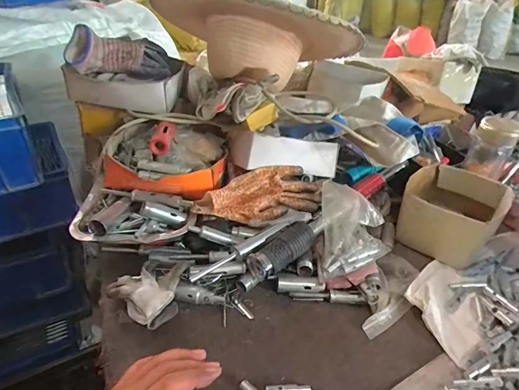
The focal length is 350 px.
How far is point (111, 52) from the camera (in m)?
0.560
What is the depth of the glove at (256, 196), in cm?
56.1
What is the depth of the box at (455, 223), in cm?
61.7
